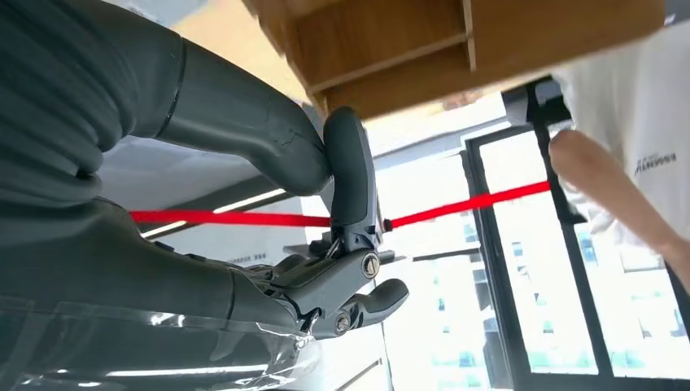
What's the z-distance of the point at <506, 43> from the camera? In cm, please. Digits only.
20.3
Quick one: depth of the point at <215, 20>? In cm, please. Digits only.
31.1
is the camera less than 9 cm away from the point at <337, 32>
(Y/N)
N.
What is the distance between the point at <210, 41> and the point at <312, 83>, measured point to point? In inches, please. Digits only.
7.2
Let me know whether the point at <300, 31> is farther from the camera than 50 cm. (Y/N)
N.
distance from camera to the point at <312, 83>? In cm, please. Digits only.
21.7
